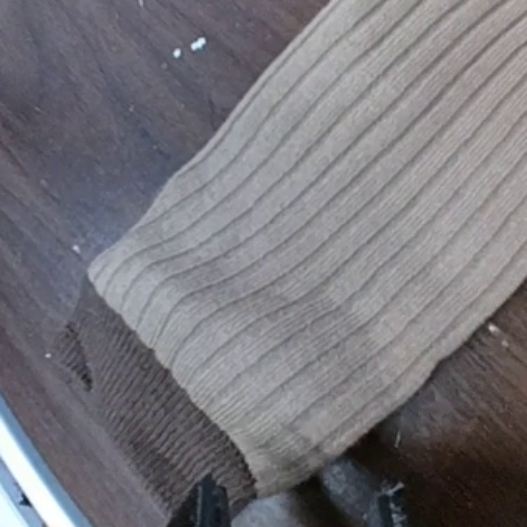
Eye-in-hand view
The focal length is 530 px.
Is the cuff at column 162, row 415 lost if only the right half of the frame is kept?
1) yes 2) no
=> 1
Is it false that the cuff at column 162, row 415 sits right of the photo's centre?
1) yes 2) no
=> 1
